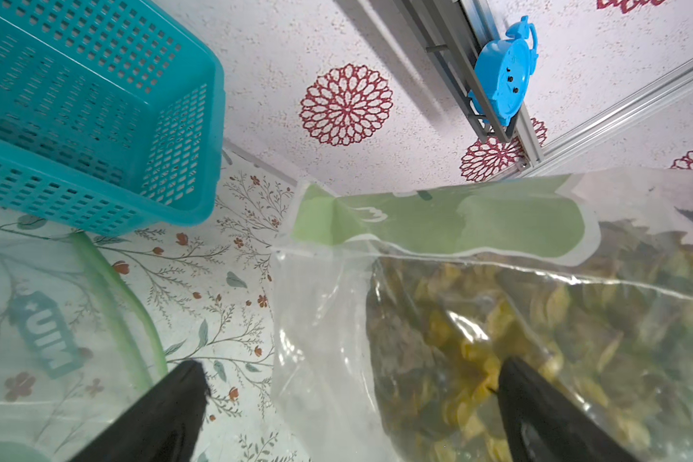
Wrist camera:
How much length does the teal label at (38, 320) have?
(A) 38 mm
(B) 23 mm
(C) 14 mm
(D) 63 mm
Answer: D
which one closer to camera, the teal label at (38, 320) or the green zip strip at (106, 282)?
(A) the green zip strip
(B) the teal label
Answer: B
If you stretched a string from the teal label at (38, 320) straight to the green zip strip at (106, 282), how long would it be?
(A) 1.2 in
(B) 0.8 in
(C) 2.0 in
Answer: C
